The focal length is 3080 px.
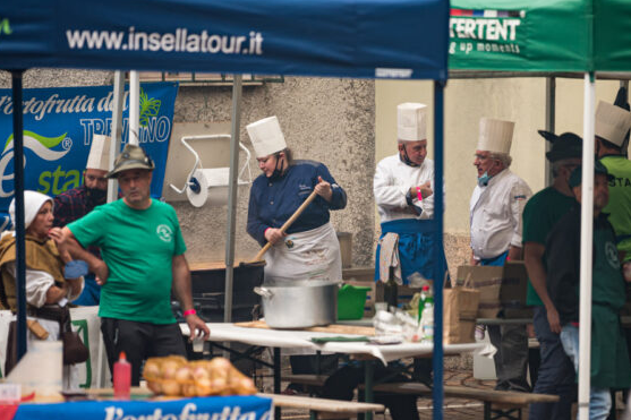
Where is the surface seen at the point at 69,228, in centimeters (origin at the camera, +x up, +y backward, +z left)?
(-11, -1833, 146)

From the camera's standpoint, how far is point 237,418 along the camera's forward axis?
15.2m

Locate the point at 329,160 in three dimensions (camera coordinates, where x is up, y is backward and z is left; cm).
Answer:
(53, -3255, -14)

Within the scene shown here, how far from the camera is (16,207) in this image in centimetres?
1609

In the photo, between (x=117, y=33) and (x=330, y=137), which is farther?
(x=330, y=137)

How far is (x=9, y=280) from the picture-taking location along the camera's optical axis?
18150 millimetres

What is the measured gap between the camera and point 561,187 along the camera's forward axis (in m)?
19.5

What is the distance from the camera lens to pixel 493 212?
23.8m

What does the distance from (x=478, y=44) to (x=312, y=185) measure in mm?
7556

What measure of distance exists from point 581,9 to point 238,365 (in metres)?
11.9

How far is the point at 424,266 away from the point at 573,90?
16.0 ft

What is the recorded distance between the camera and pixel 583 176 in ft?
55.7

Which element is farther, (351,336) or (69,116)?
(69,116)

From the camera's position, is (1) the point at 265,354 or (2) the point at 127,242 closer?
(2) the point at 127,242

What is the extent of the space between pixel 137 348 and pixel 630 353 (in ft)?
13.9

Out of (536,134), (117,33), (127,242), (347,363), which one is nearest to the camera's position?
(117,33)

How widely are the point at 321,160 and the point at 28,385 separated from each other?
57.7 ft

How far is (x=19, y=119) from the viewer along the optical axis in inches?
635

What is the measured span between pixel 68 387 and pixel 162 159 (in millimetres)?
6054

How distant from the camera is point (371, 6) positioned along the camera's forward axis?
14.3 m

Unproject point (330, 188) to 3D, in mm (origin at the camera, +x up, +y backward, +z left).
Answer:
(169, -24147, -116)

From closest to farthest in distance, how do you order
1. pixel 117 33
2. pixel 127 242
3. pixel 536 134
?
pixel 117 33 → pixel 127 242 → pixel 536 134

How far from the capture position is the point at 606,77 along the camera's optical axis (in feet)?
78.1
